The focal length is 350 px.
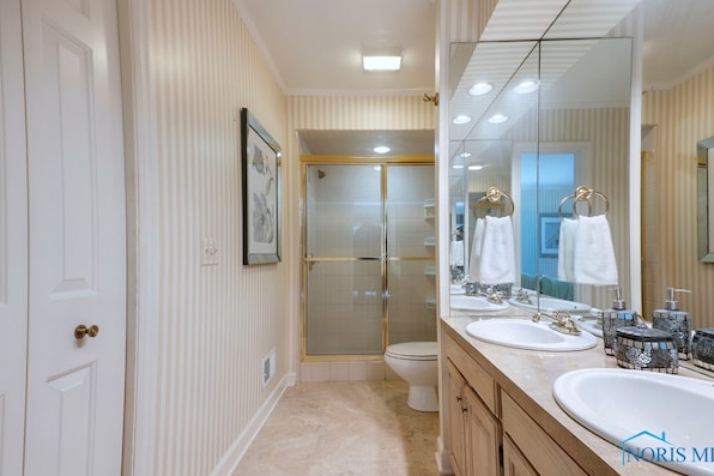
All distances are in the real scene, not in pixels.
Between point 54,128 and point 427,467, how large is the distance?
2.11 m

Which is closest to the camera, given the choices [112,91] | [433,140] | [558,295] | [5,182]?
[5,182]

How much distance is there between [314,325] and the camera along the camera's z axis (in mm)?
3317

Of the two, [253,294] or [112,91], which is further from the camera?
[253,294]

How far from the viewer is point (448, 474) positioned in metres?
1.80

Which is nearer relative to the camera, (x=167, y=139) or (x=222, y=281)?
(x=167, y=139)

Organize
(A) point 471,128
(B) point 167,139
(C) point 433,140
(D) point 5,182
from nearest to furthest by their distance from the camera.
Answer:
(D) point 5,182 → (B) point 167,139 → (A) point 471,128 → (C) point 433,140

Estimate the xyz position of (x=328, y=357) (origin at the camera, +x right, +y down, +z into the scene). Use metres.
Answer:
(-0.25, 1.10, 3.22)

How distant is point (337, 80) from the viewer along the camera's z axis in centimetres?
282

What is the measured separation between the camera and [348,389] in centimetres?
294

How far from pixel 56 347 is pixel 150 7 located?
1094 mm

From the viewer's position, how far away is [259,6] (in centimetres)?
194

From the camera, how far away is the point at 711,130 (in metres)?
0.85

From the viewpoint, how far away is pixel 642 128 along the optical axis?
107 centimetres

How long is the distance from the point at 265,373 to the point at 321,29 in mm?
2262

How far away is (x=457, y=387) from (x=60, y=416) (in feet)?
4.47

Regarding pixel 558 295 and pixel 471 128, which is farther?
pixel 471 128

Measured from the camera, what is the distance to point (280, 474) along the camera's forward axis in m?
1.81

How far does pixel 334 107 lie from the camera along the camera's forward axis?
118 inches

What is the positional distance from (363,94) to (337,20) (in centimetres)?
97

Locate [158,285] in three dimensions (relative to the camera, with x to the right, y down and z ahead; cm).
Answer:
(-68, 16, 122)

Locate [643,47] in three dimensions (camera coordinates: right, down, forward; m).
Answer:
(0.94, -0.62, 1.11)

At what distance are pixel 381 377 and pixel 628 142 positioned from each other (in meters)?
2.64
